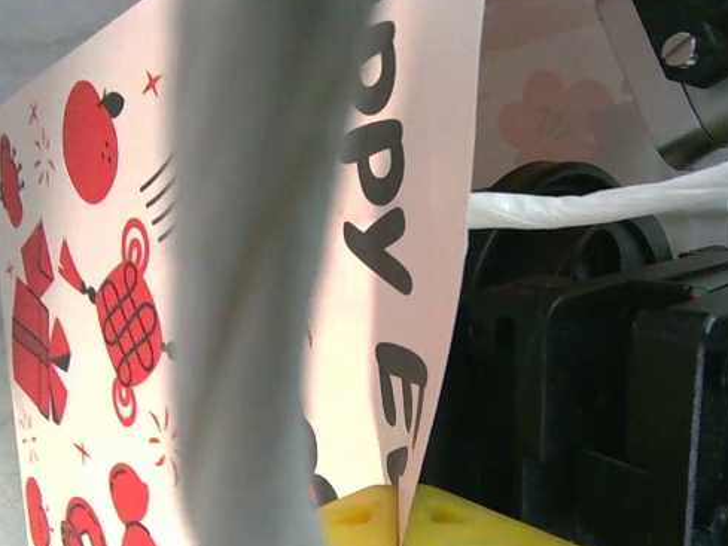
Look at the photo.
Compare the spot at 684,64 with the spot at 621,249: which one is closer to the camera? the spot at 684,64
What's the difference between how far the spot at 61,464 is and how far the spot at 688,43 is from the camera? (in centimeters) ~12.3 cm
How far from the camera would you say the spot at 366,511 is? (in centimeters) ~8.0 cm
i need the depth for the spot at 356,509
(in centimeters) ~8.0 cm
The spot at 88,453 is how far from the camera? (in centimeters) ~20.2 cm
